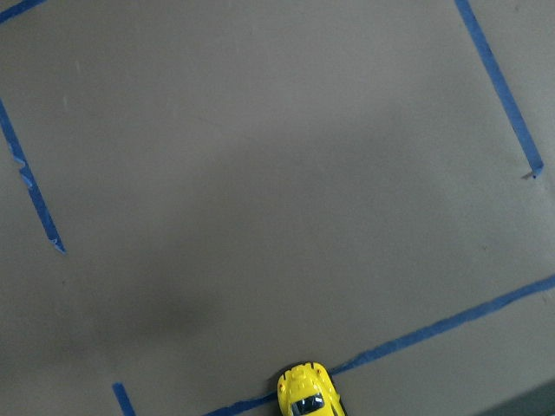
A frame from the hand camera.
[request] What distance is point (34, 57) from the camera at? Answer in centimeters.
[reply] It's 34.9 centimeters away.
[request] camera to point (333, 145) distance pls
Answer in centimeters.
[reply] Approximately 33.3 centimeters.
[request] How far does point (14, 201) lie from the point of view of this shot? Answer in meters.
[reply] Roughly 0.351 meters.
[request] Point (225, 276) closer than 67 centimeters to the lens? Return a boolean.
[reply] True
